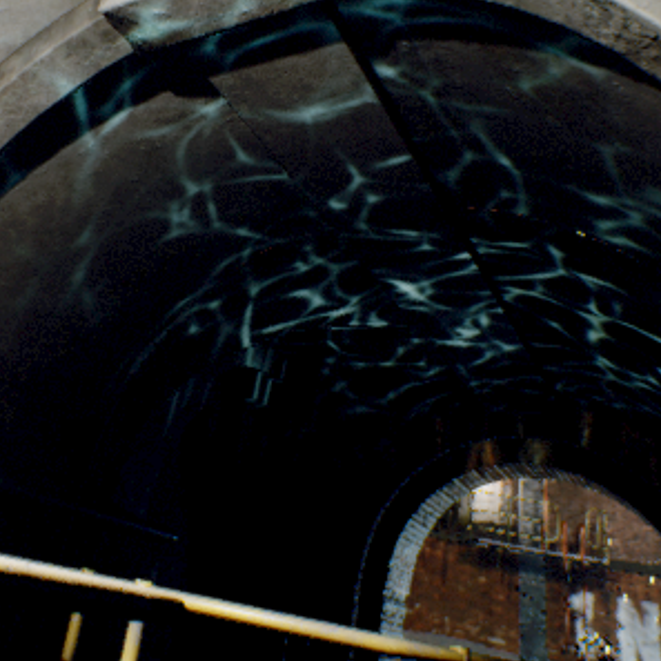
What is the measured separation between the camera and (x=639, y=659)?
21097mm

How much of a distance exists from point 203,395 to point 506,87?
4.44m

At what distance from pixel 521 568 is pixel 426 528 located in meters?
13.6

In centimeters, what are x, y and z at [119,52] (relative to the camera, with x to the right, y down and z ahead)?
(-107, -141, 334)

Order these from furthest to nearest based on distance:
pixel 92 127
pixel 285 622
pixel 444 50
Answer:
1. pixel 92 127
2. pixel 444 50
3. pixel 285 622

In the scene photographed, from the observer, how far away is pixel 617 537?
2219 cm

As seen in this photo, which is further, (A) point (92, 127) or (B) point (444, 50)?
(A) point (92, 127)

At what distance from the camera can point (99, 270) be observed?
15.6 feet

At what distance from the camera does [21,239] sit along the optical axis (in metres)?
4.20

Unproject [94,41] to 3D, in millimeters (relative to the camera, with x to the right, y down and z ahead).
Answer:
(-1172, -1440, 3249)

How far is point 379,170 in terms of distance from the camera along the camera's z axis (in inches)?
174

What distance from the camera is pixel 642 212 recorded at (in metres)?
3.75

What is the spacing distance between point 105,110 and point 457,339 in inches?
162

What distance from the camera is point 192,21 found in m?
3.13

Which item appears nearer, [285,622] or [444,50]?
[285,622]

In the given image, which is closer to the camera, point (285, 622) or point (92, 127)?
point (285, 622)

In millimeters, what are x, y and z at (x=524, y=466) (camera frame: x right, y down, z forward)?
(2126, 1481, 8951)

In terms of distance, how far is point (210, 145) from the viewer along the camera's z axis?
4.36 metres

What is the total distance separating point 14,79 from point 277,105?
1428 mm

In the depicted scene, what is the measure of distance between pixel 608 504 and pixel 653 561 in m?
1.69

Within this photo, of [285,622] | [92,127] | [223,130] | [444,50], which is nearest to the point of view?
[285,622]

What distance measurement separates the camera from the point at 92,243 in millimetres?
4575

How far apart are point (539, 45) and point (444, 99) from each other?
2.72 ft
